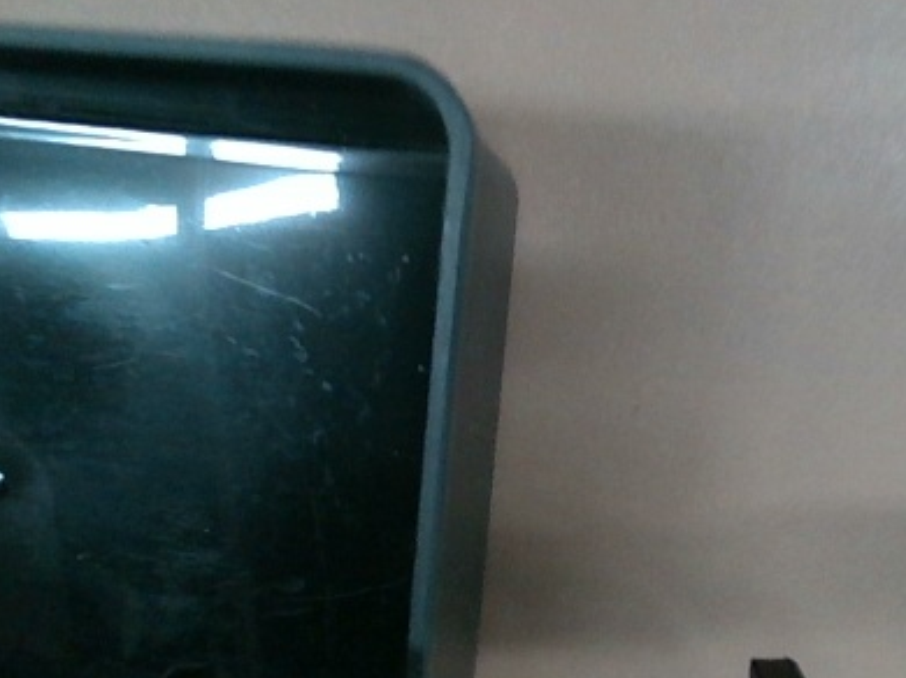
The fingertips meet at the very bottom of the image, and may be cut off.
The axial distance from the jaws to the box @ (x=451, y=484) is seventeen millimetres.
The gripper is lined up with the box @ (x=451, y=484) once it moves seven millimetres left and thirty-two millimetres up.
